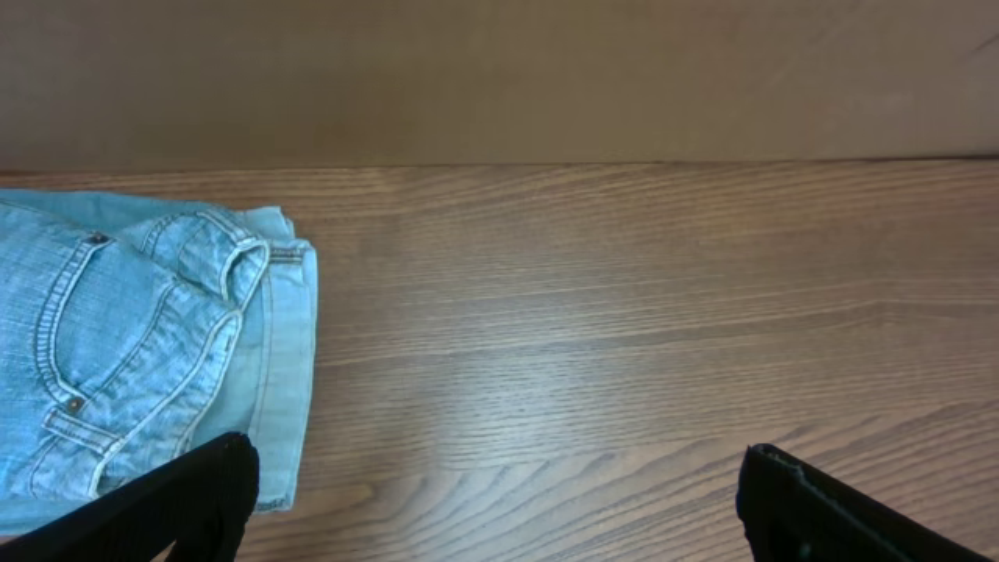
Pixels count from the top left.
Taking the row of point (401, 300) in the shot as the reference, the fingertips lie below it.
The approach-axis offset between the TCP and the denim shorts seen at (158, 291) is 8.5 inches.
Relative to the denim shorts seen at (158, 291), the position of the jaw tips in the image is lower.
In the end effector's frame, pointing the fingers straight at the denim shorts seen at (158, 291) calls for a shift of 8.7 inches to the left and 3.0 inches down.
